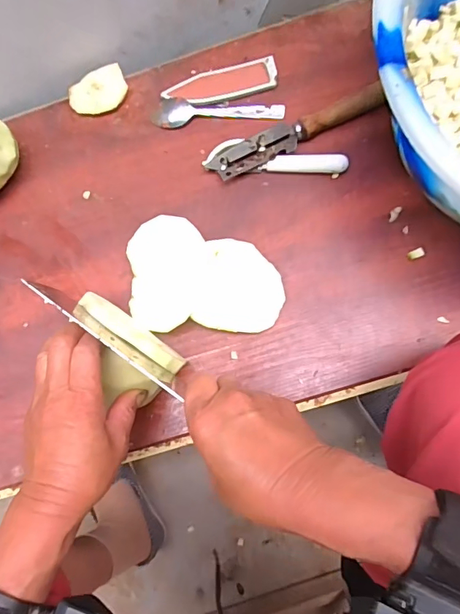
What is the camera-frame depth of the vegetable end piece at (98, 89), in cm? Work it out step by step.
Edge pixels: (69, 105), (126, 82)
True span across the line of sight ≈ 6.6 cm
Span in pixels = sqrt((126 - 69)^2 + (105 - 82)^2) = 61 px
Focal length ≈ 450 px
Depth = focal length * true span / span in pixels = 450 * 6.6 / 61 = 48.7 cm
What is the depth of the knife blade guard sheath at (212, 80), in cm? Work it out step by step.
Edge pixels: (162, 98), (277, 69)
True span across the line of sight ≈ 12.5 cm
Span in pixels = sqrt((277 - 162)^2 + (98 - 69)^2) = 119 px
Depth = focal length * true span / span in pixels = 450 * 12.5 / 119 = 47.3 cm
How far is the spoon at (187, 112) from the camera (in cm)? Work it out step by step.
Edge pixels: (155, 113), (284, 113)
True span across the line of sight ≈ 13.8 cm
Span in pixels = 284 - 155 = 129 px
Depth = focal length * true span / span in pixels = 450 * 13.8 / 129 = 48.1 cm
